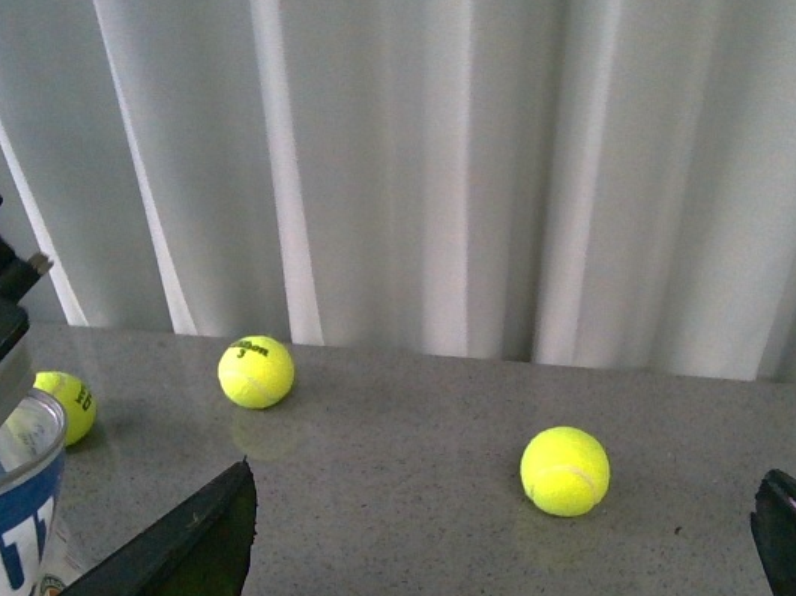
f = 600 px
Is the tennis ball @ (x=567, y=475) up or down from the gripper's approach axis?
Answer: Down
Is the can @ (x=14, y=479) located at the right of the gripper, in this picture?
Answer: No
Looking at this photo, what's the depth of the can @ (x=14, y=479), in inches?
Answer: ~8.1 in
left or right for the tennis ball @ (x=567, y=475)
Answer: Right
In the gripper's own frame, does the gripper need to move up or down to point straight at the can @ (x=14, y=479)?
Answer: Down
